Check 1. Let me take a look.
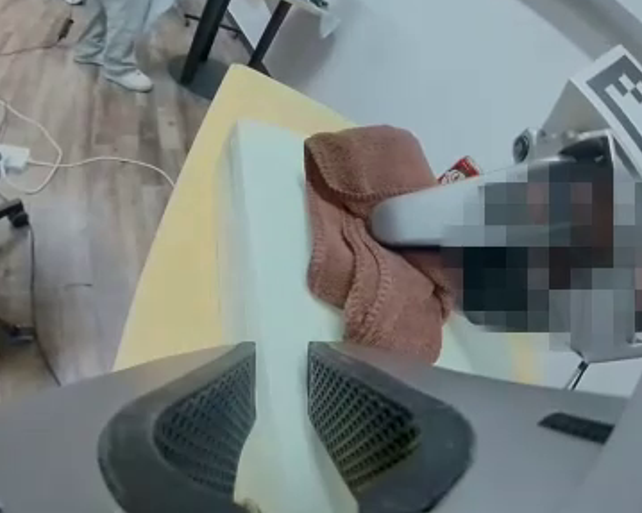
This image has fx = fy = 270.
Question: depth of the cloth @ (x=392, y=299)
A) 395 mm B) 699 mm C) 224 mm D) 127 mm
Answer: D)

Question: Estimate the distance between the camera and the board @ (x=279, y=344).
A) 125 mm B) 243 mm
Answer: A)

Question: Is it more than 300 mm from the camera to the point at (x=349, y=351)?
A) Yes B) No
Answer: B)

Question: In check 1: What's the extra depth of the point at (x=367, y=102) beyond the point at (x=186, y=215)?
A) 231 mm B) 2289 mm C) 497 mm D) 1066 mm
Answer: D)

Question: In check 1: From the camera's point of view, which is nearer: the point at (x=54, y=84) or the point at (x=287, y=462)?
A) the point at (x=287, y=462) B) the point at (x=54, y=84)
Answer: A)

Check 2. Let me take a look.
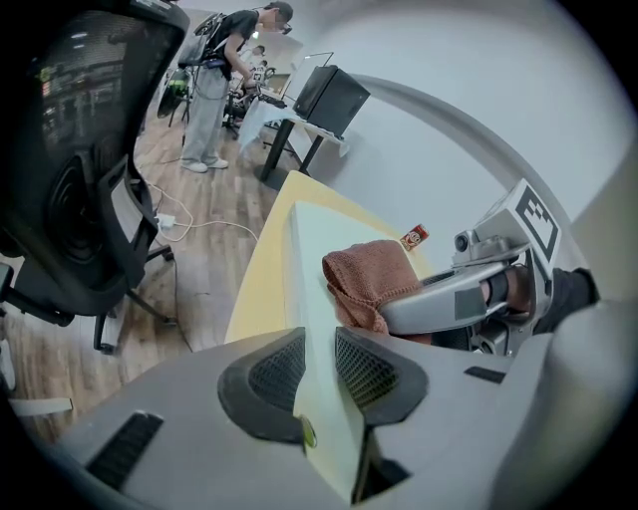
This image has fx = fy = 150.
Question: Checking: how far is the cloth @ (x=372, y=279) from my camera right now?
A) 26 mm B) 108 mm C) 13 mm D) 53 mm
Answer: B)

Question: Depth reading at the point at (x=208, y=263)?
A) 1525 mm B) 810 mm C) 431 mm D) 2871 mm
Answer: B)

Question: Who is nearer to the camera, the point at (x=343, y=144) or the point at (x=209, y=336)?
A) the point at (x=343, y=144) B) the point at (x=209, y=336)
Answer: B)

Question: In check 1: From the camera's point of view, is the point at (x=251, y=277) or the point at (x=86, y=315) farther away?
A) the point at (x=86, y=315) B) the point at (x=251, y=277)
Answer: A)

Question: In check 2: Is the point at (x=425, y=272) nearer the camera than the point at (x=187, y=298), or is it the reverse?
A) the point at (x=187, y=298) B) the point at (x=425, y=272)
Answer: B)

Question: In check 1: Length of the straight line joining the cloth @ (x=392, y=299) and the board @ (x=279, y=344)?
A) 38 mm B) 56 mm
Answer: B)

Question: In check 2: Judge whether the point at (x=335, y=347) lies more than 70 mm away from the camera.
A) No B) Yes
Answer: B)

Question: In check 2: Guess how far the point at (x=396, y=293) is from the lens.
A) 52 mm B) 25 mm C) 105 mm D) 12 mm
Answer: C)

